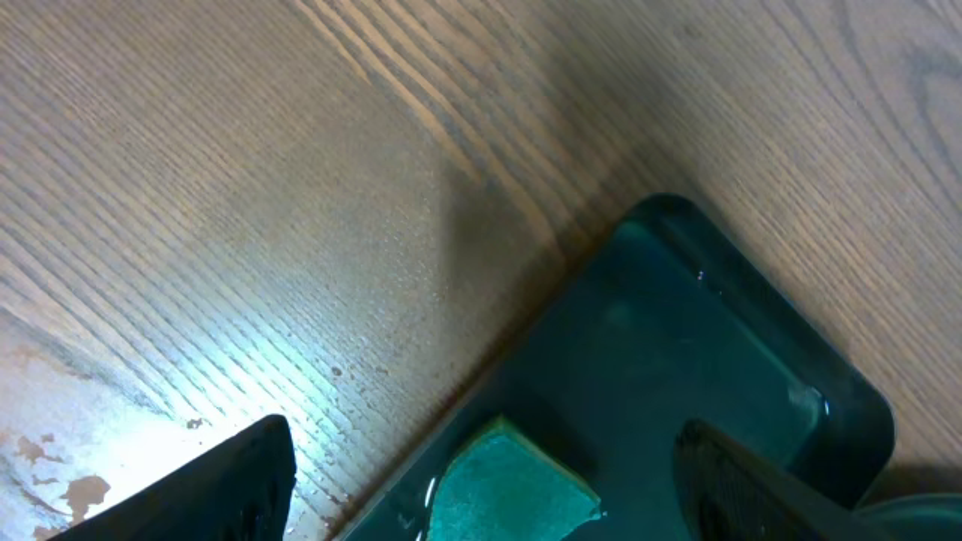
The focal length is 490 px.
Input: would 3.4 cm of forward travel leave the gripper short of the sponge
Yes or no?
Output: yes
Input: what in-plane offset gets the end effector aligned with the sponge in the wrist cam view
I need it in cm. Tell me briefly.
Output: Before approaching the sponge, the arm must first move 1.4 cm right and 12.1 cm down.
